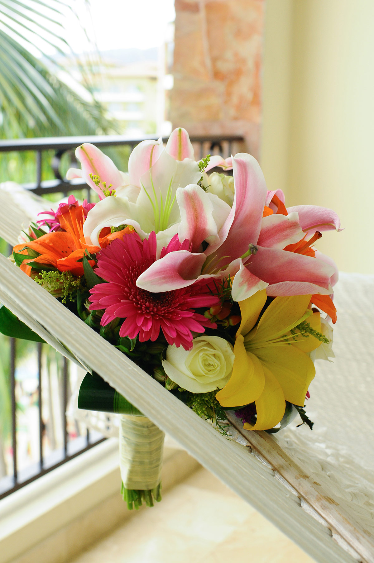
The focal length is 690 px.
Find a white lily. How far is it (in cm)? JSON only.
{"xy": [153, 191], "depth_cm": 60.7}
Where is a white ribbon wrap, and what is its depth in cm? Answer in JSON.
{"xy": [140, 452], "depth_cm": 66.8}
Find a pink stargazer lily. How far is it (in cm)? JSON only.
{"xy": [243, 244], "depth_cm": 58.1}
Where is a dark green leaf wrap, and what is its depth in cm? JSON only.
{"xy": [103, 397], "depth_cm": 56.8}
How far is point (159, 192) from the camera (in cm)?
61.0
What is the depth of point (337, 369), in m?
0.980
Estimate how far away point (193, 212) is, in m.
0.546
